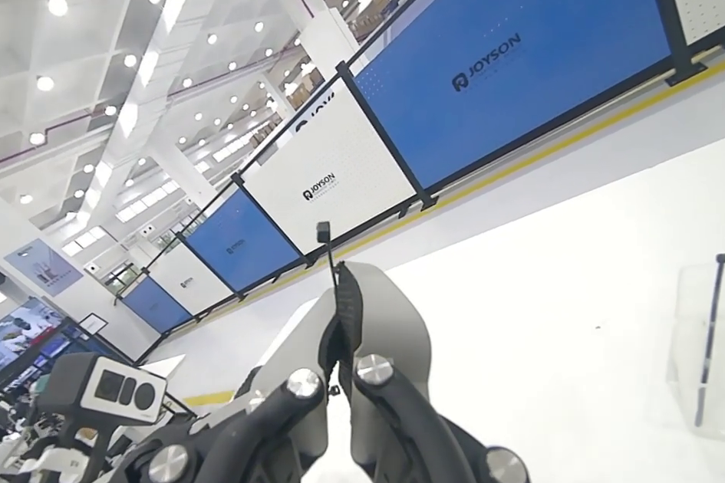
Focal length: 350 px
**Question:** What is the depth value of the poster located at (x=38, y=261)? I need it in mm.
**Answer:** 4579 mm

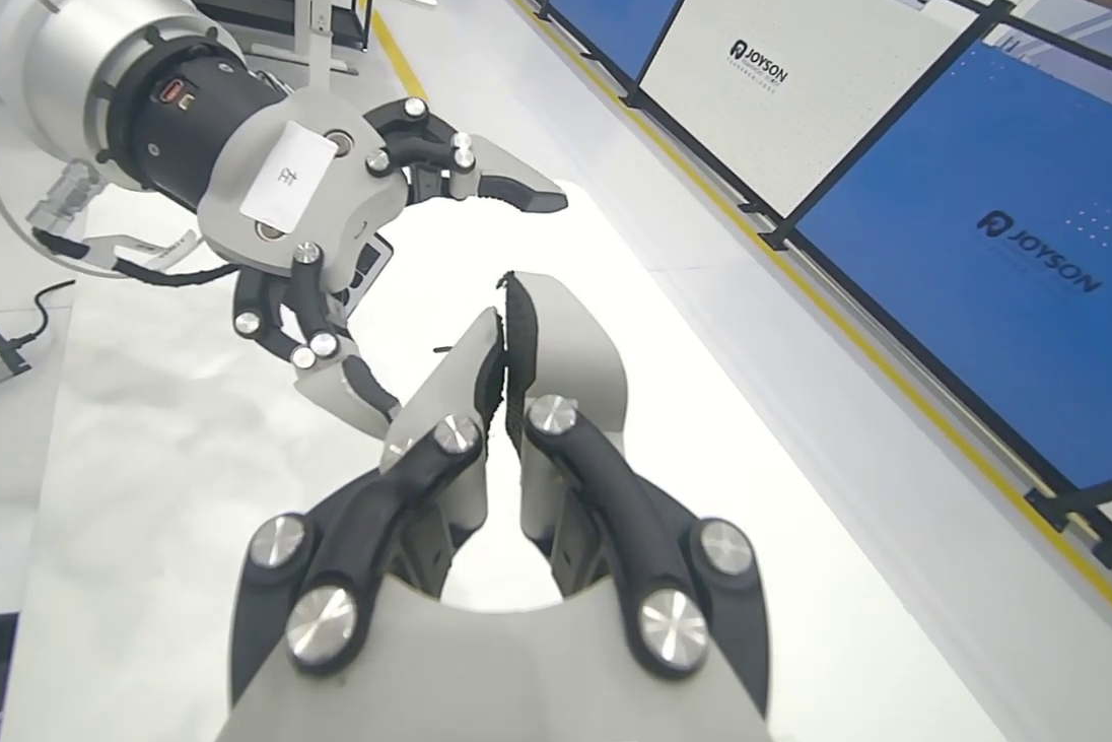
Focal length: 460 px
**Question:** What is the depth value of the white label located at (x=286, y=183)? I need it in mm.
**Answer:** 185 mm

